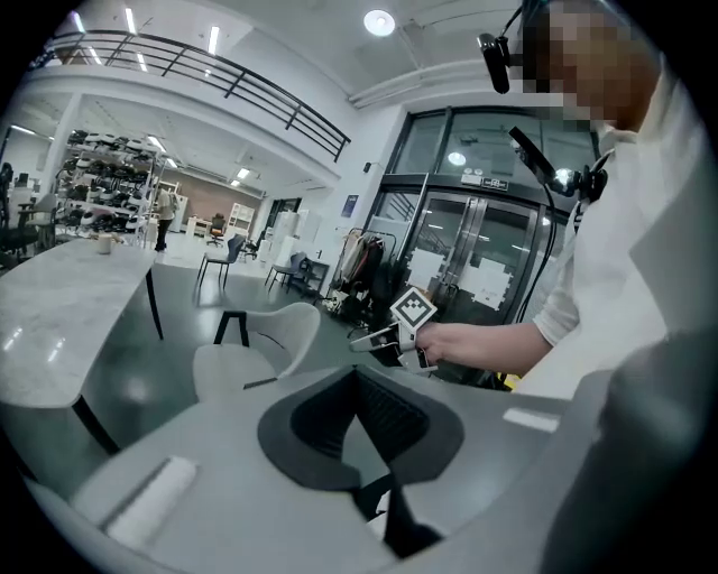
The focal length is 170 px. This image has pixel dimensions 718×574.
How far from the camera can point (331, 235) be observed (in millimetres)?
3703

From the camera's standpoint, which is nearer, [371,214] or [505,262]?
[505,262]

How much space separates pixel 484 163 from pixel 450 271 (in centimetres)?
210.6

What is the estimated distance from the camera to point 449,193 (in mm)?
2563

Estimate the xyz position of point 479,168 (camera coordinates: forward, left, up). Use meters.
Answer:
(2.257, -2.099, 2.051)

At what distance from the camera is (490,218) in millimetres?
2179

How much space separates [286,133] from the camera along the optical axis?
248.1cm

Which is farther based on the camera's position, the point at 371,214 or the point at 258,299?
the point at 371,214

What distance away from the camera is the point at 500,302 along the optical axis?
2045 millimetres

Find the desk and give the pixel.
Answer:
(56, 324)

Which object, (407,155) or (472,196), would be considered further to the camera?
(407,155)

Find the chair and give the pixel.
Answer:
[252, 348]

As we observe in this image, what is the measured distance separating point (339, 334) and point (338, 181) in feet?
11.777

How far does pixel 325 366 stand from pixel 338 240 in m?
2.603

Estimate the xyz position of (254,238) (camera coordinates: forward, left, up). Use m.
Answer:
(5.194, 3.618, 1.634)

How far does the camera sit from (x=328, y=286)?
11.833 feet

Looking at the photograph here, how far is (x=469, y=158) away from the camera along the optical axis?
2.363m

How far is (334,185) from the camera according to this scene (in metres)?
3.806

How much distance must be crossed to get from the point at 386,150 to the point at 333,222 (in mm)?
1996
